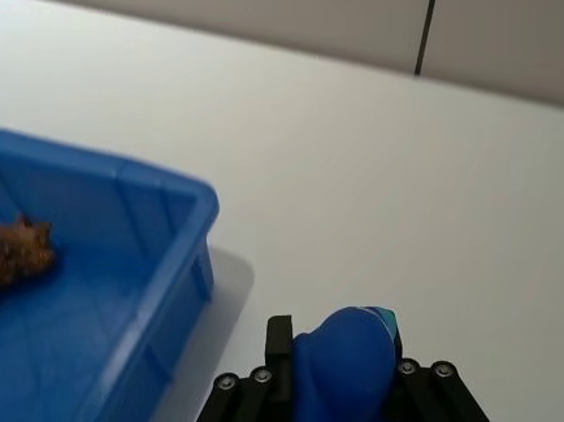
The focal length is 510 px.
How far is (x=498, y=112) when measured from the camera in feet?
1.24

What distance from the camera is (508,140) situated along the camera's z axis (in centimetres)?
36.0

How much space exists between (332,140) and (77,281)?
0.617 ft

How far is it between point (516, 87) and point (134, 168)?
0.30m

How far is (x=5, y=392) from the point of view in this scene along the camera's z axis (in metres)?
0.25

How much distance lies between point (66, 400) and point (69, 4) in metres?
0.39

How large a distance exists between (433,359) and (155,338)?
0.456ft

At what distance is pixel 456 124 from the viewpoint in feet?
1.22

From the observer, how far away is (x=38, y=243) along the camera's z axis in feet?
0.92

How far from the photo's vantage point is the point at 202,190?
0.789 ft

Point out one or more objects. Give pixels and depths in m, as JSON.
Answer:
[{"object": "rounded blue doll", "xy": [346, 374], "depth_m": 0.143}]

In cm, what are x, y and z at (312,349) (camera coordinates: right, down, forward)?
(0.9, 4.1, 15.0)

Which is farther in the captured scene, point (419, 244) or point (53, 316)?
point (419, 244)

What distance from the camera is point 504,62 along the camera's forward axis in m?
0.38

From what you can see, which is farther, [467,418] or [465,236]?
[465,236]

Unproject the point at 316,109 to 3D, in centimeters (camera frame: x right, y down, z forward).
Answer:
(2.6, -7.7, 38.4)

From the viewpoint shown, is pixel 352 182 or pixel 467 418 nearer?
pixel 467 418

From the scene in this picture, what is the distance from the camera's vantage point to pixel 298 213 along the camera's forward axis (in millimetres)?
324
